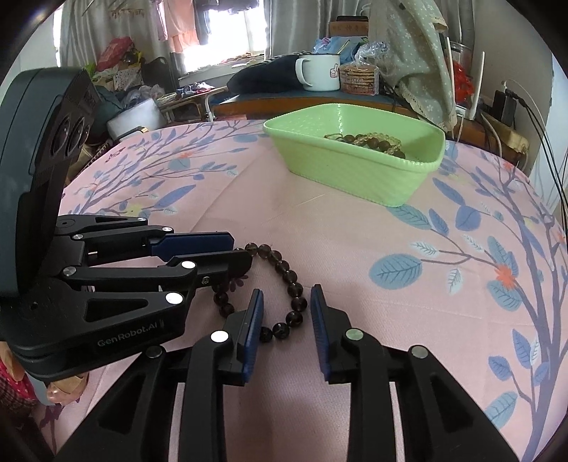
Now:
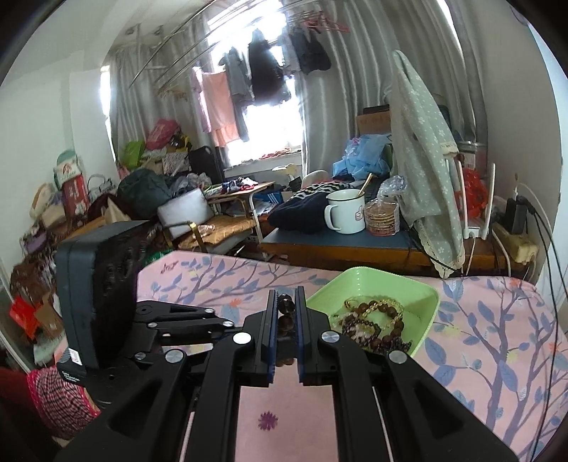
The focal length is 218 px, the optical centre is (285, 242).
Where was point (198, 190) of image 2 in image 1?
[150, 100]
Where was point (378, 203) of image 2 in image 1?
[355, 63]
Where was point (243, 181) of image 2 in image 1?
[199, 85]
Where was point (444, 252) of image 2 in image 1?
[433, 111]
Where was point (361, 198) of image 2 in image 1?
[336, 57]
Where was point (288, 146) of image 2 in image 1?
[249, 51]
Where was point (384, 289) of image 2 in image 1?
[373, 126]
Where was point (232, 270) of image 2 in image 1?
[184, 134]
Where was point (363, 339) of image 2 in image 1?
hidden
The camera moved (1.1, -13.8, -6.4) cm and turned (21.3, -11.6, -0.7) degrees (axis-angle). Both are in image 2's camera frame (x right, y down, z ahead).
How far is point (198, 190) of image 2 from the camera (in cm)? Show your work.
Match in image 1: (150, 100)
Lens distortion: too large to triangulate
Estimated depth: about 188.3 cm
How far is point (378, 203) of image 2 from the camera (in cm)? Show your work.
Match in image 1: (355, 63)
Lens distortion: too large to triangulate
Estimated depth: about 44.4 cm
